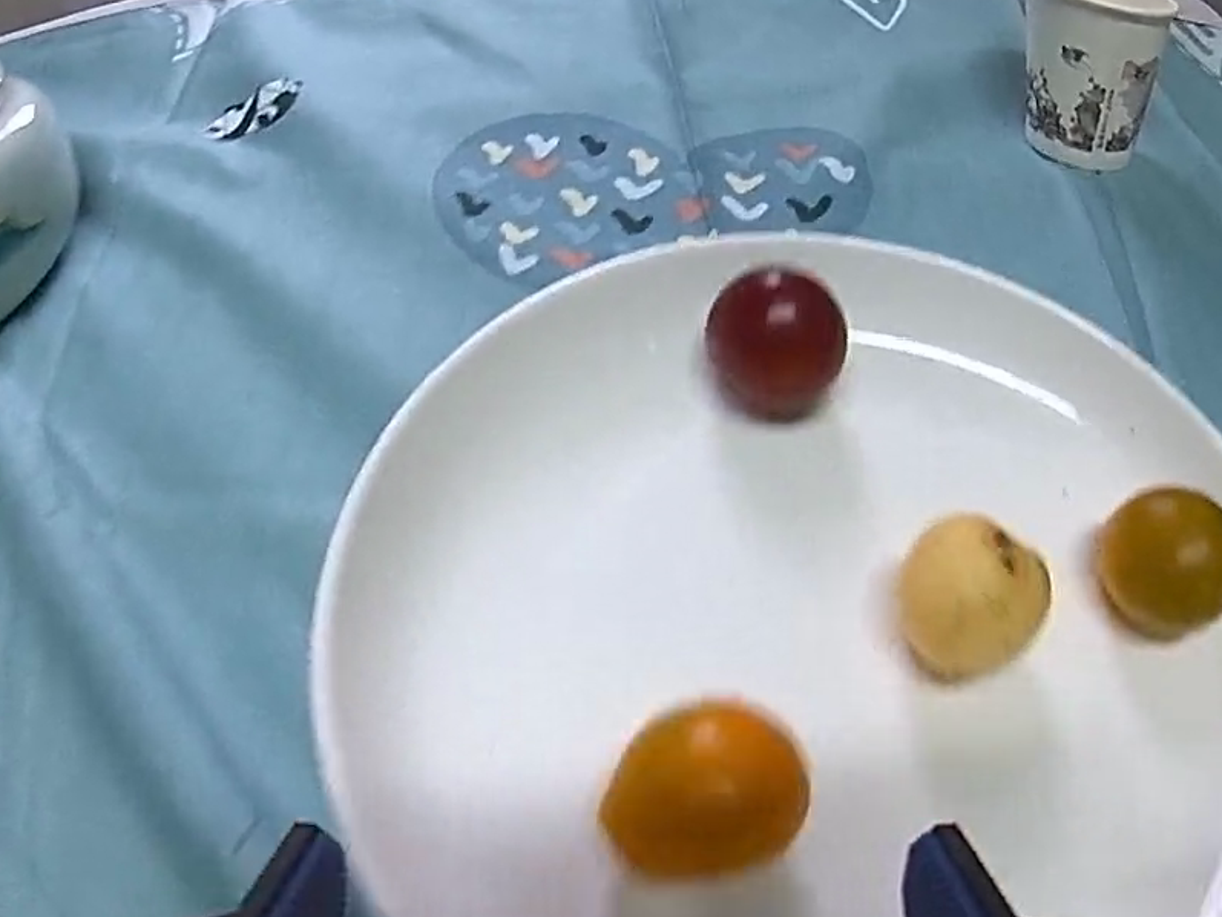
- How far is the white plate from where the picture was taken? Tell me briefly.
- I'd estimate 237 mm.
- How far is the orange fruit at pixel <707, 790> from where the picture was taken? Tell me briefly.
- I'd estimate 175 mm.
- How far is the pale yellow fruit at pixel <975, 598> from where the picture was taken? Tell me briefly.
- I'd estimate 197 mm.
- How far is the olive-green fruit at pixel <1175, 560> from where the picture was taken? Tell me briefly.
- I'd estimate 206 mm.
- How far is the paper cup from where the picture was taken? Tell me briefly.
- I'd estimate 315 mm.
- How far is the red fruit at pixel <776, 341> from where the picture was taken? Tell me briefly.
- I'd estimate 237 mm.
